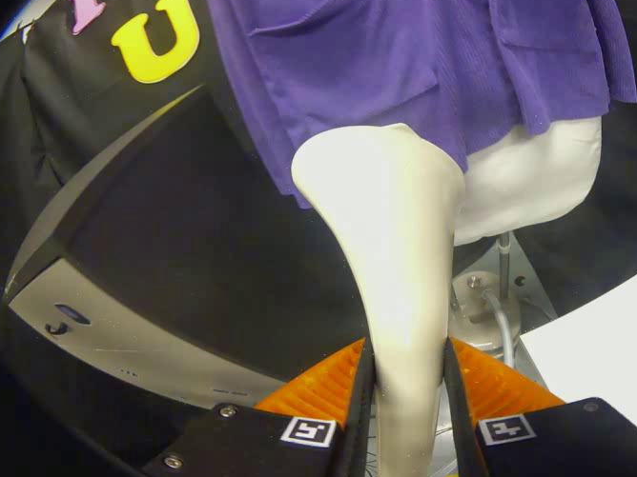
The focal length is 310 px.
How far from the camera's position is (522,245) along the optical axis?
1107 millimetres

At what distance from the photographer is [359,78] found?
240 millimetres

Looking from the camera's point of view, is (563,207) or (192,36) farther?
(192,36)

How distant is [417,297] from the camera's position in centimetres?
13.0

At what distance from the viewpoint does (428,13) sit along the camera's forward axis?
17.8 cm

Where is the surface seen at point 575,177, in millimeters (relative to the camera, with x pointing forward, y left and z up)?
(261, -288, 77)

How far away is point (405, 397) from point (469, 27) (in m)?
0.30

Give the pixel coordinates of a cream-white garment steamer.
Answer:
(397, 237)

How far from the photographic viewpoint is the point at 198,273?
0.29 meters

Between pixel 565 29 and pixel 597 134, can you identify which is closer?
pixel 565 29

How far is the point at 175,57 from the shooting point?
0.68 metres

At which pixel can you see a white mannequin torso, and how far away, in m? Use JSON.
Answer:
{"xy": [540, 175], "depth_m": 0.268}

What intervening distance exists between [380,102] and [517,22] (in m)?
0.15

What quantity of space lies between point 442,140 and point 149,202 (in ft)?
0.90

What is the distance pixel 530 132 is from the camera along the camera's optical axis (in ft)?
0.69

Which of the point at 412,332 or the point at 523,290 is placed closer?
the point at 412,332

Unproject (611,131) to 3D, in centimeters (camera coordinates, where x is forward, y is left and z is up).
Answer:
(46.1, -69.0, 29.3)

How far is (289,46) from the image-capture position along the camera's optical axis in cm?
22.3

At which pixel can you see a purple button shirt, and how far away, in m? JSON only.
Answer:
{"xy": [378, 18], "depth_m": 0.197}

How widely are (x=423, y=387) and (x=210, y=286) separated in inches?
9.29

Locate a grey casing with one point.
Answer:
(120,332)
